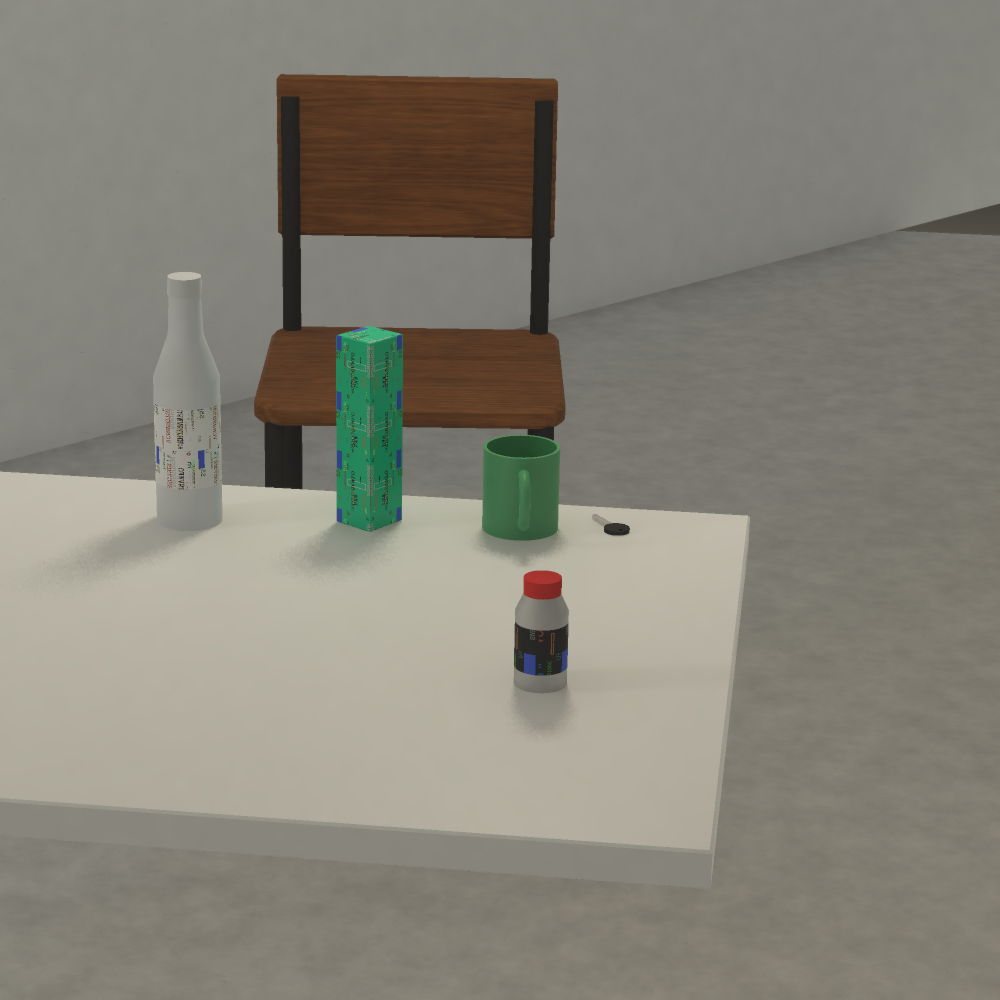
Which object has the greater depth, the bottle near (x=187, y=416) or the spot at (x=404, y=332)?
The spot at (x=404, y=332).
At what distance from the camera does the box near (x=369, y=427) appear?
236 cm.
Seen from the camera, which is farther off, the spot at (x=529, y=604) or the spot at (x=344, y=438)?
The spot at (x=344, y=438).
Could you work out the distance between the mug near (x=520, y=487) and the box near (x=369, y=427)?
15 cm.
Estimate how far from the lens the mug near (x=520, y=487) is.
233 cm.
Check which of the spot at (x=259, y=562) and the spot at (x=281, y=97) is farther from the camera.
The spot at (x=281, y=97).
